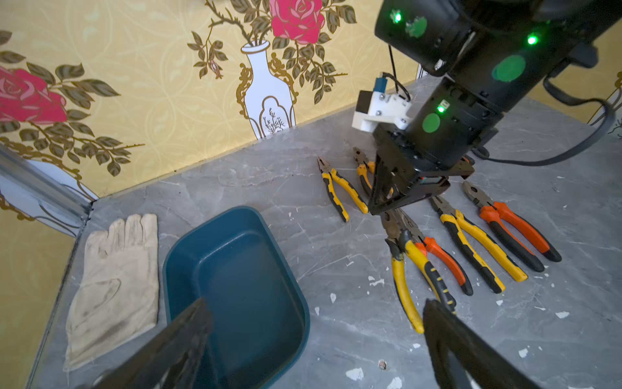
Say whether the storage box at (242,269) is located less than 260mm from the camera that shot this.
no
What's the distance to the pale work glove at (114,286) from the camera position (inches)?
roughly 15.2in
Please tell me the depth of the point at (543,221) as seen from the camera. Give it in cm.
roughly 36.1cm
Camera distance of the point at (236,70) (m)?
roughly 0.505m
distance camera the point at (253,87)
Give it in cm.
roughly 54.4cm
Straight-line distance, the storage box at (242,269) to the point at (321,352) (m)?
roughly 0.175m
